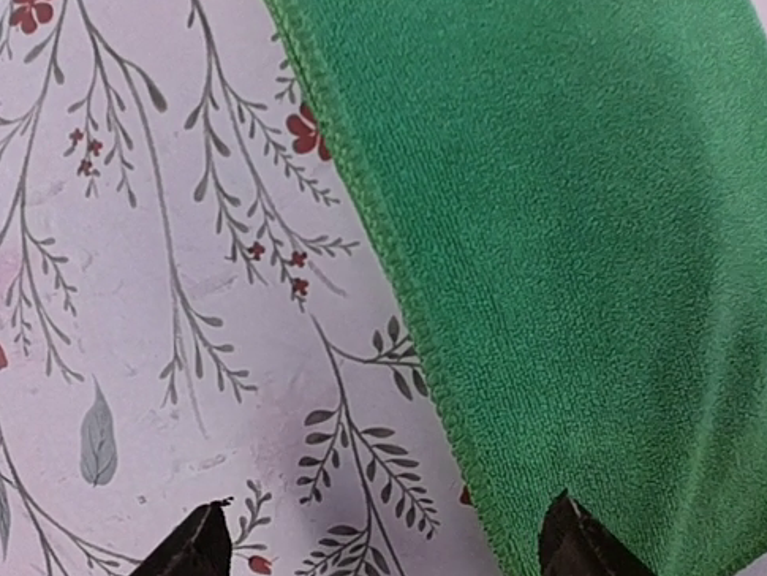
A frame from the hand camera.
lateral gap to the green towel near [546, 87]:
Right 4.2 centimetres.
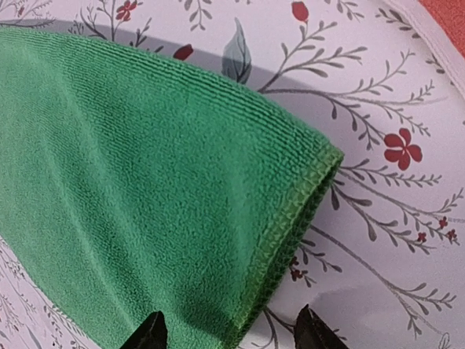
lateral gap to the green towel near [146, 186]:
Left 3.2 centimetres.
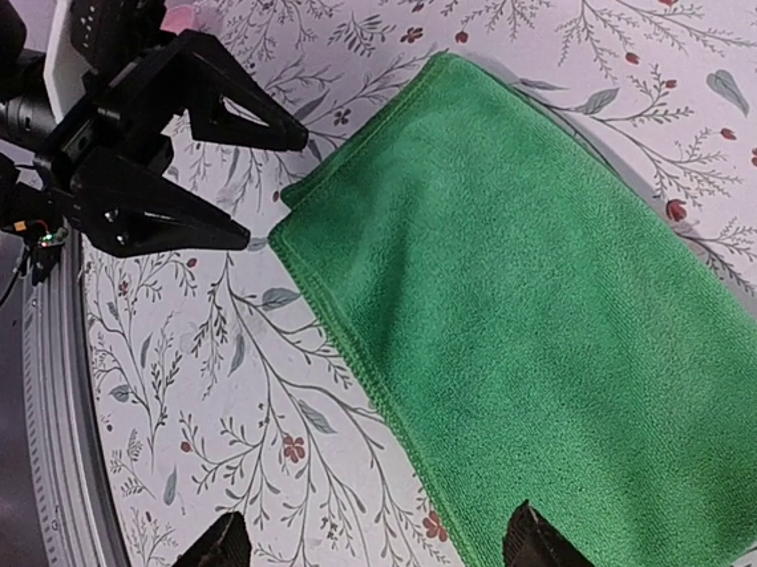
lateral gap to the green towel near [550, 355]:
Right 7.1 centimetres.
